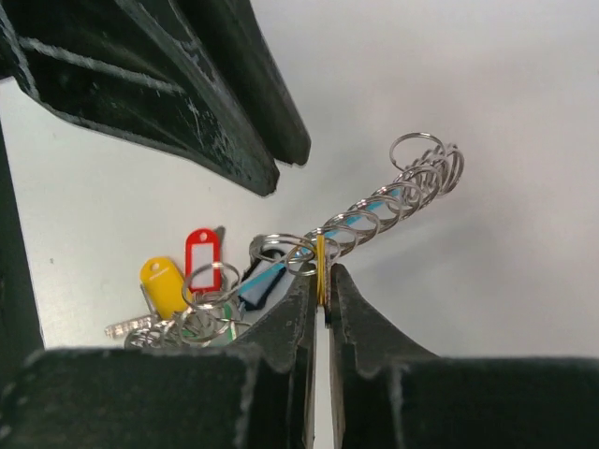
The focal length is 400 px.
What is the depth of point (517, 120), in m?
0.366
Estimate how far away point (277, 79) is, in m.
0.125
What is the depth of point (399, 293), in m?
0.286
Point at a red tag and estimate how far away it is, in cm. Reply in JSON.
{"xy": [201, 253], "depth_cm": 27.0}
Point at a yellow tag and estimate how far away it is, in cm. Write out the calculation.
Pixel: (160, 276)
Edge pixels: (150, 259), (179, 311)
Size in pixels = √((179 - 150)² + (311 - 259)²) = 60 px
True size ≈ 4.0 cm
Distance from the camera = focal length · true size / size in pixels = 400 · 4.0 / 60 = 26.7 cm
